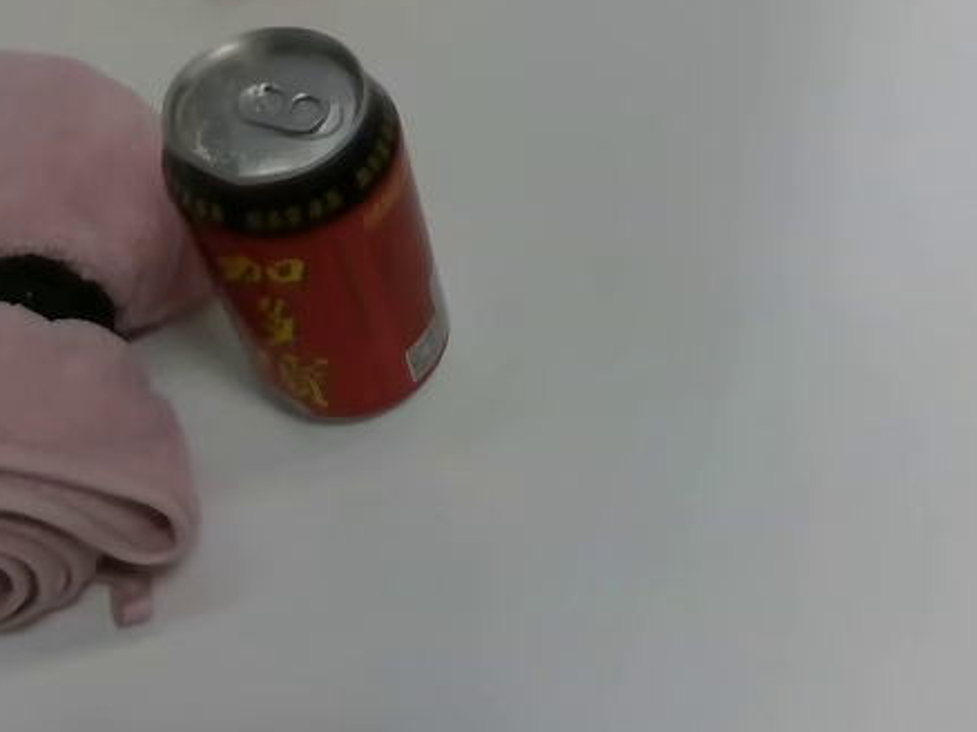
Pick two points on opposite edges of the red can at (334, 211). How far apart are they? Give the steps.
Physical span ≈ 5.5 cm
Endpoints: (213, 272), (411, 174)
Span in the image = √((411 − 213)² + (272 − 174)²) = 221 px
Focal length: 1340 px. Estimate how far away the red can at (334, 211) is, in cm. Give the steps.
Depth = focal length × physical span / span in the image = 1340 × 5.5 / 221 = 33.3 cm
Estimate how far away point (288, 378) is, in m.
0.38
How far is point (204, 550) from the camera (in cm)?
37.9
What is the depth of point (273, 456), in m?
0.40
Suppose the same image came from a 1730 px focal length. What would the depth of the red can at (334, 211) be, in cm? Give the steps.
Depth = focal length × physical span / span in the image = 1730 × 5.5 / 221 = 43.1 cm
